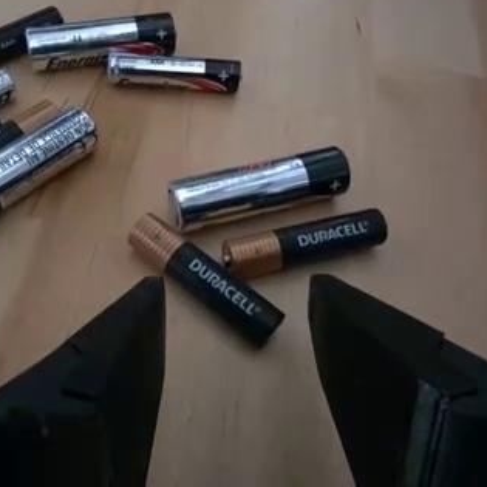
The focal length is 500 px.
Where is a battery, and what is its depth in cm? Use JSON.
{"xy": [73, 45], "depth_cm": 16.3}
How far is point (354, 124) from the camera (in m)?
0.16
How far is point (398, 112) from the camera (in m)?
0.17
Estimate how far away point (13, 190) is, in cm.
13.2
